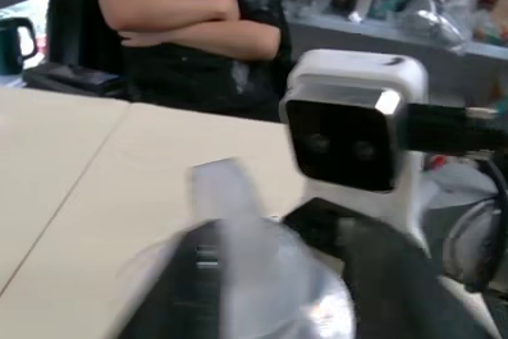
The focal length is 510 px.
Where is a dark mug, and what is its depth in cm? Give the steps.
Position in the image: (5, 59)
Edge pixels: (5, 18), (14, 75)
Size in pixels = √((14 - 5)² + (75 - 18)²) = 58 px
Actual size ≈ 13.7 cm
Depth = focal length × actual size / size in pixels = 510 × 13.7 / 58 = 120.5 cm
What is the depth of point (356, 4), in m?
1.427
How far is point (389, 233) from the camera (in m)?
0.089
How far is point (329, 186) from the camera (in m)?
0.206
